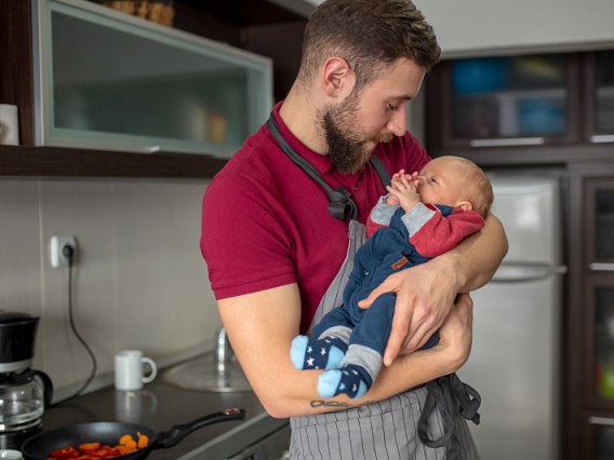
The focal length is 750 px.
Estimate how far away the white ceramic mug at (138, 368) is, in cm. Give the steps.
Endpoints: (114, 370), (157, 370)
Physical span ≈ 13.5 cm
Span in the image = 157 - 114 = 43 px
Distance from the camera = focal length * physical span / span in the image = 750 * 13.5 / 43 = 235.5 cm
